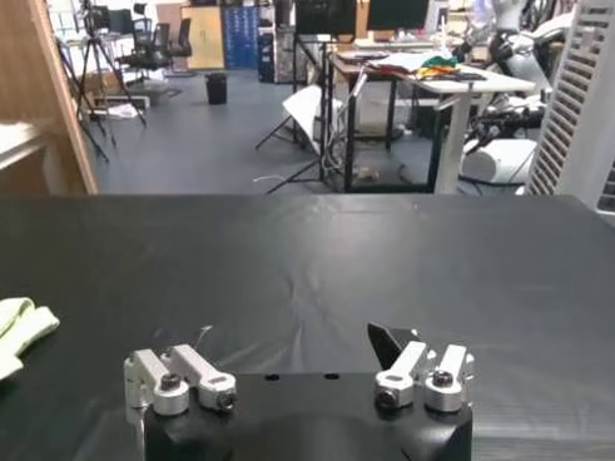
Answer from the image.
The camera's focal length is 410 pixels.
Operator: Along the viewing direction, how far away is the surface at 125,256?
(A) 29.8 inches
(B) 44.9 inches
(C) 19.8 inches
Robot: C
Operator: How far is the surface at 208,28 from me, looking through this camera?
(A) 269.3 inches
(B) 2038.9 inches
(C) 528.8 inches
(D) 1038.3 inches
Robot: A
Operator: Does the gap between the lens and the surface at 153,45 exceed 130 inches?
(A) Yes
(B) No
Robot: A
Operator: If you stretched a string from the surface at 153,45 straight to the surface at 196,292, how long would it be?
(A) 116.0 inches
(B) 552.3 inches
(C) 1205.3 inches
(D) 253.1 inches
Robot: D
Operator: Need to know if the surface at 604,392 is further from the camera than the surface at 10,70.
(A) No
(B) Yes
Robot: A
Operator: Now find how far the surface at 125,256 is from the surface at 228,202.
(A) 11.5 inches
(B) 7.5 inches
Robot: B
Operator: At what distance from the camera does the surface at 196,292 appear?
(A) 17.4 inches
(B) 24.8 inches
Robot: A
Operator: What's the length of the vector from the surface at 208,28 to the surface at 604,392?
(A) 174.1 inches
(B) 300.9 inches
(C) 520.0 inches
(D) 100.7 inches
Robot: B
